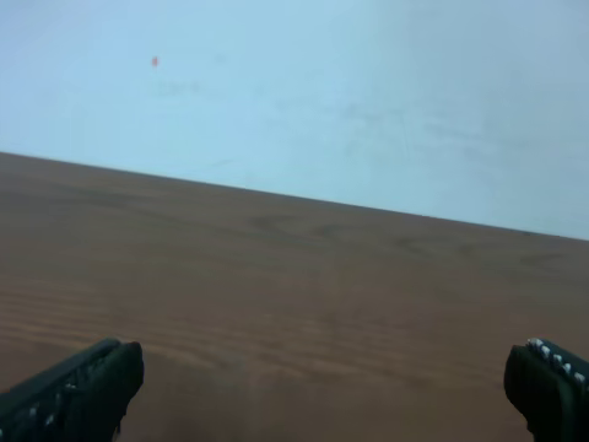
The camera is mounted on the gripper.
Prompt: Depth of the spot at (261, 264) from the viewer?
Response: 456 mm

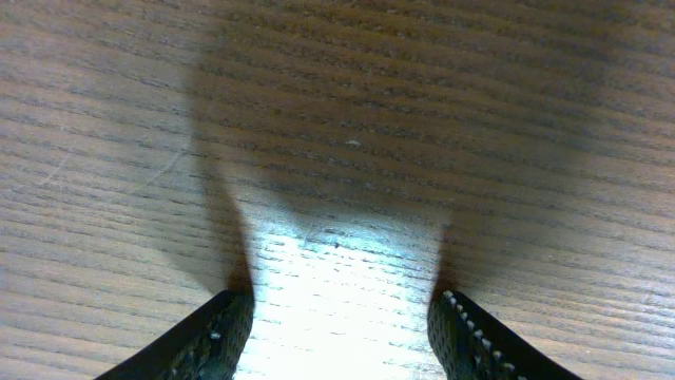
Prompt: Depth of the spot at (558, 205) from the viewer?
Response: 81 mm

